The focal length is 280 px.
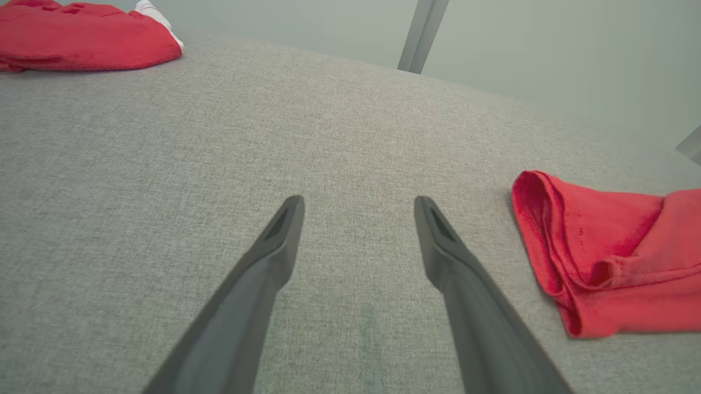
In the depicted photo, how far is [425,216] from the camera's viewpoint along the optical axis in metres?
0.093

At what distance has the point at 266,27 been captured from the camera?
2.093 ft

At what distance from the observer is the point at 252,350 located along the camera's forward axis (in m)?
0.067

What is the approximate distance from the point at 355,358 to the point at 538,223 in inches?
6.53

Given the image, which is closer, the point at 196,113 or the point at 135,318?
the point at 135,318

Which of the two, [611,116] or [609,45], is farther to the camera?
[611,116]

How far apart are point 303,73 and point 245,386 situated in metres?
0.308

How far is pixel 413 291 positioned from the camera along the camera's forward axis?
0.526 ft

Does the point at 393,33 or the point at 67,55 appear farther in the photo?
the point at 393,33

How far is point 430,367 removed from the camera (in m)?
0.140

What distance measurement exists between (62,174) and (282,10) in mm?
614

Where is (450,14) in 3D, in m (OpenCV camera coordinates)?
(0.236, -0.430, 0.630)

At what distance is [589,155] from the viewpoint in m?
0.319

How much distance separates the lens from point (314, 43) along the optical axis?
663 mm

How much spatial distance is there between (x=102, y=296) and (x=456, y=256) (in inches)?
6.23

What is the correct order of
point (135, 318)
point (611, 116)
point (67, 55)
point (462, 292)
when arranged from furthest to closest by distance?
point (611, 116)
point (67, 55)
point (135, 318)
point (462, 292)

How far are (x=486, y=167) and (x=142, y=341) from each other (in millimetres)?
268

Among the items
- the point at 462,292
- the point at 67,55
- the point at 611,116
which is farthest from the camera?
the point at 611,116

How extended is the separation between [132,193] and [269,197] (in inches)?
3.15

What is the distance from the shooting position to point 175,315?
13.0cm

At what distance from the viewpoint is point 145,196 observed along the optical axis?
0.163 metres

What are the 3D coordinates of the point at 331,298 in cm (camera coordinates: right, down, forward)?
(-1.0, 5.4, 15.0)

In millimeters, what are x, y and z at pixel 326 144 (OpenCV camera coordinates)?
(-19, -43, 226)
